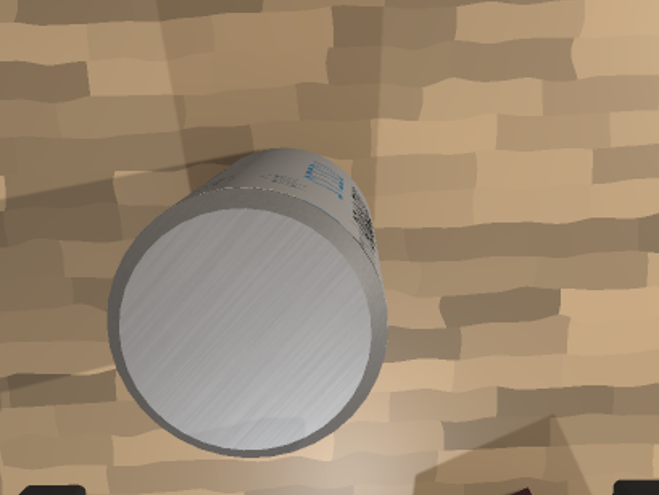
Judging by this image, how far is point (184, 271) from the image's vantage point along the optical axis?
18.1 cm

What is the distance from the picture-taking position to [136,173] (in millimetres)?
299

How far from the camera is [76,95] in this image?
294 millimetres

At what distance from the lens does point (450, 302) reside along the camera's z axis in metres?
0.306

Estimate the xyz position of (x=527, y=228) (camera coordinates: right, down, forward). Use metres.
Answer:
(0.075, -0.007, 0.300)

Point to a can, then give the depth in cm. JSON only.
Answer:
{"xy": [253, 308], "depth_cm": 18.2}

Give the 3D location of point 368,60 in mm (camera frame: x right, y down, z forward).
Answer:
(14, -67, 289)

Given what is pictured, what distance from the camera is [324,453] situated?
0.320m

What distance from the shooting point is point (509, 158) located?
0.295 meters

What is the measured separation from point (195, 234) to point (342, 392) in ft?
0.163

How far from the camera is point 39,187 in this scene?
11.86 inches

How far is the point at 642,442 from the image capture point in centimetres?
31.6
